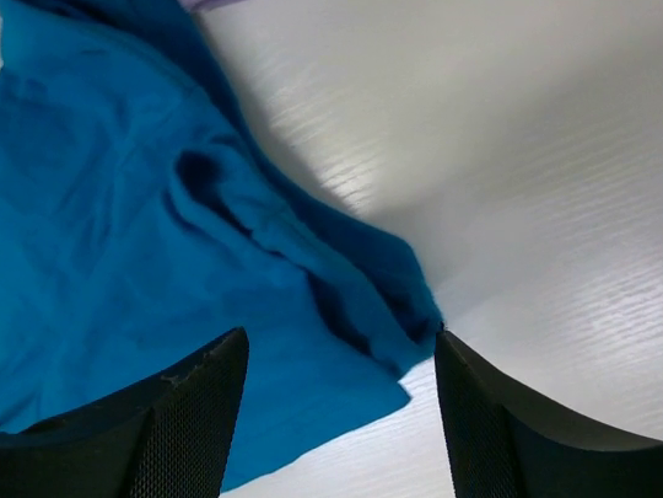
> How far ahead of the fingertips, in the direction they point, is the blue cloth at 128,226? Reply in plain English.
In the gripper's forward direction, the gap from the tips to the blue cloth at 128,226 measures 6.3 cm.
> is the blue cloth at 128,226 more right than the gripper fingers
nope
